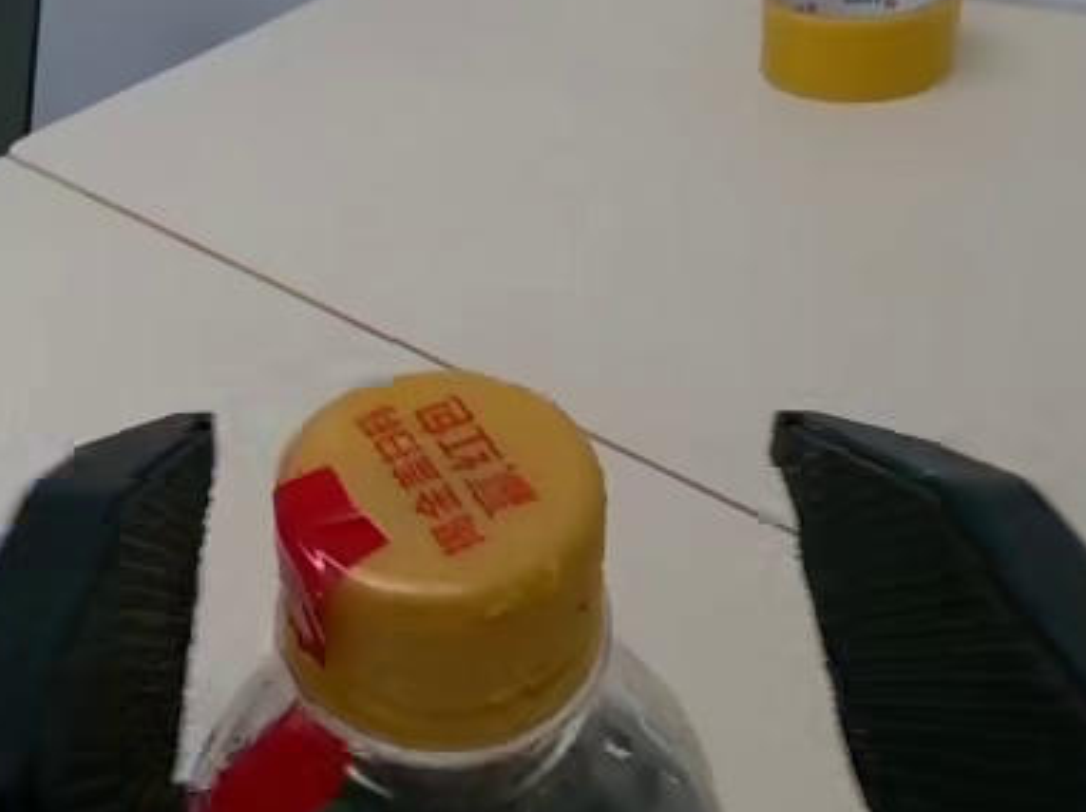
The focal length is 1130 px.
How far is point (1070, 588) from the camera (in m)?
0.067
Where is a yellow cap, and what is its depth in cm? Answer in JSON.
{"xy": [440, 497], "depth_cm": 8.9}
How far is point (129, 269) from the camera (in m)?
0.464
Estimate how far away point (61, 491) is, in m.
0.077
